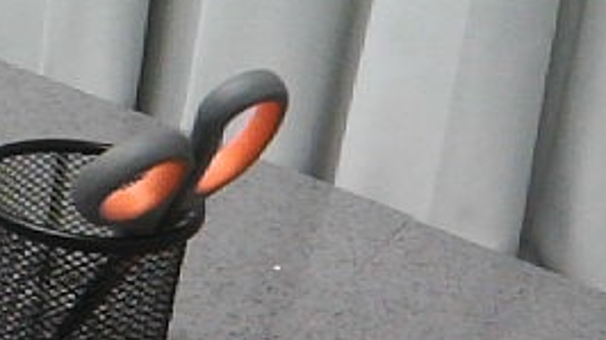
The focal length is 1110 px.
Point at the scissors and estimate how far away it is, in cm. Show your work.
Position in the image: (142, 185)
Edges: (87, 218), (287, 100)
Size in the image = √((287 - 87)² + (218 - 100)²) = 232 px
Physical size ≈ 7.3 cm
Depth = focal length · physical size / size in the image = 1110 · 7.3 / 232 = 34.9 cm
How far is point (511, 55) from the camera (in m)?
0.66
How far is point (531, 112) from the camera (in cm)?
68.0
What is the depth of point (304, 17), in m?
0.72
